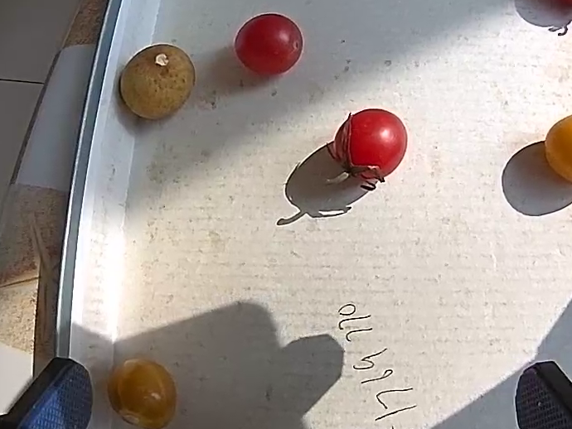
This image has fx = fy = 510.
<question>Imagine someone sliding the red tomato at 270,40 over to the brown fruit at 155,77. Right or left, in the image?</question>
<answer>left</answer>
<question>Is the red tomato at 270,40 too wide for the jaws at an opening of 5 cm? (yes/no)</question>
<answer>No</answer>
